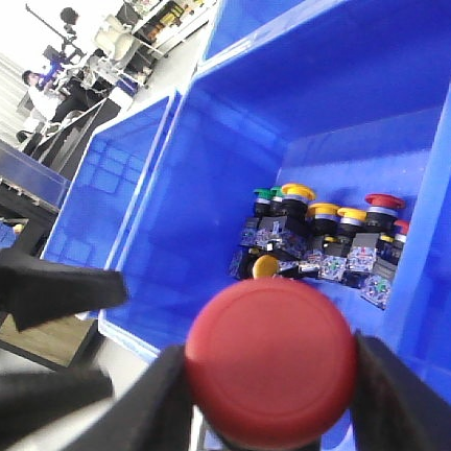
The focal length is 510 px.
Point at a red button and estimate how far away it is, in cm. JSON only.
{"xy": [270, 347], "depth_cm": 11.2}
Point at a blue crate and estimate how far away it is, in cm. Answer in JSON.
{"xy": [122, 151], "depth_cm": 101.5}
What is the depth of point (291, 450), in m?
0.12
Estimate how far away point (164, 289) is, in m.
0.61
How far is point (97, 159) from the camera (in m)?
1.00
